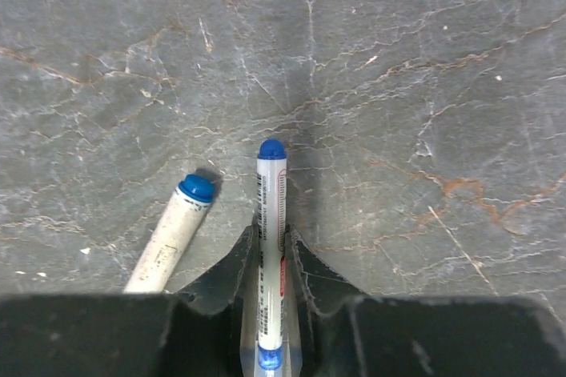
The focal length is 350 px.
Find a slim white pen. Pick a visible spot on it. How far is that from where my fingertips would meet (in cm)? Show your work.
Where the fingertips would meet: at (272, 232), depth ≈ 15.0 cm
Slim white pen: at (189, 203), depth ≈ 13.9 cm
Ahead = object depth − fingertip depth = 13.9 − 15.0 = -1.1 cm
Right of the fingertips ≈ -3.3 cm
Down from the fingertips ≈ -1.3 cm
Straight-line distance = √(ahead² + right² + down²) = √((-1.1)² + (-3.3)² + (-1.3)²) = 3.7 cm
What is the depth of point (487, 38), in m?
0.13
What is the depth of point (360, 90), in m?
0.14
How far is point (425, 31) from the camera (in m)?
0.13
